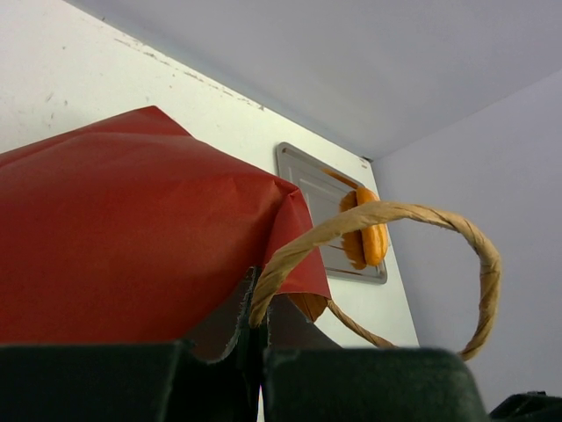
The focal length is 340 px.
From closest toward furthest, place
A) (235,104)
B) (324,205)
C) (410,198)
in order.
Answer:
1. (235,104)
2. (324,205)
3. (410,198)

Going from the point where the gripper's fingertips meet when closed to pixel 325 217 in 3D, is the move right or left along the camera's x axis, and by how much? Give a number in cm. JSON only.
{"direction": "right", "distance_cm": 8.8}

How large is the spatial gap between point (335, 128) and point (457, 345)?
23.95 inches

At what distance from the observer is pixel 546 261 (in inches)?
29.15

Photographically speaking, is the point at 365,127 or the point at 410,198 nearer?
the point at 365,127

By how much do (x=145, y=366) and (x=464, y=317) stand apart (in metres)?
0.939

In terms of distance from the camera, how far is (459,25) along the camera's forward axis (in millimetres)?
608

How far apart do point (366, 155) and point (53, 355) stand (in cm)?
102.7

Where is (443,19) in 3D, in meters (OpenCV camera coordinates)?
(0.274, -0.338, 0.590)

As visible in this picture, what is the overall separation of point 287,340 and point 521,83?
974 millimetres

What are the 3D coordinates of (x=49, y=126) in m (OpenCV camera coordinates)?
(-0.250, -0.092, 0.357)

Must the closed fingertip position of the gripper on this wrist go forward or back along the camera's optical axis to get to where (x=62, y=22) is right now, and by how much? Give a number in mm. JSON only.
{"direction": "forward", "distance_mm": 264}

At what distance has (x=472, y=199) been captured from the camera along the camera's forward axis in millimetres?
858

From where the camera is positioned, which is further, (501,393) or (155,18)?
(501,393)

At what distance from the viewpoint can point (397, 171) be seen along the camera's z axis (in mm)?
1005

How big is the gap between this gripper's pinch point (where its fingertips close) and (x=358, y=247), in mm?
645

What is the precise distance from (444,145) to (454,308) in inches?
16.87

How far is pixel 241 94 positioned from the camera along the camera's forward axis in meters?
0.647

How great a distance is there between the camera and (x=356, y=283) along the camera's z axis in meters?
0.713

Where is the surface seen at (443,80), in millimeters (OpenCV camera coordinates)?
(345, -292, 745)

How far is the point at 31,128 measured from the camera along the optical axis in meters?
0.342

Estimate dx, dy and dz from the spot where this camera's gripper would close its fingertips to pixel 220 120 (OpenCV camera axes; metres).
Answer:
(-0.101, -0.179, 0.421)

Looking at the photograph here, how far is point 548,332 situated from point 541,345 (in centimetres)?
3.2

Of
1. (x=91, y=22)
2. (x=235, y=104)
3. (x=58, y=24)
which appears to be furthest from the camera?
(x=235, y=104)

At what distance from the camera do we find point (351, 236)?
29.97 inches

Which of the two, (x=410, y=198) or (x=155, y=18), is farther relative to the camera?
(x=410, y=198)

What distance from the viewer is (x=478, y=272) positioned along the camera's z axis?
0.823 meters
